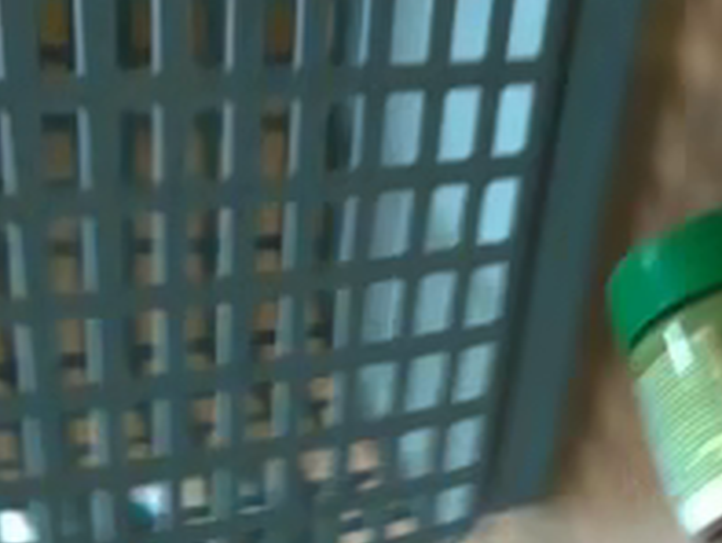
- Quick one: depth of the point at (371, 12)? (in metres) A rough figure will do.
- About 0.39 metres.
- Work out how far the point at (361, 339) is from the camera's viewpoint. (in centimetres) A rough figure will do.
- Its depth is about 45 centimetres.
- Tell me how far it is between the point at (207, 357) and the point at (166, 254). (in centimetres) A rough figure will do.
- Approximately 4 centimetres.
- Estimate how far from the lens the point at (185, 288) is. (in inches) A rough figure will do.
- Close to 16 inches.
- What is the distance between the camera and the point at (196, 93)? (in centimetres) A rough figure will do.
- 38 centimetres.
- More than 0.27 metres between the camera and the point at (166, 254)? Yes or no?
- Yes
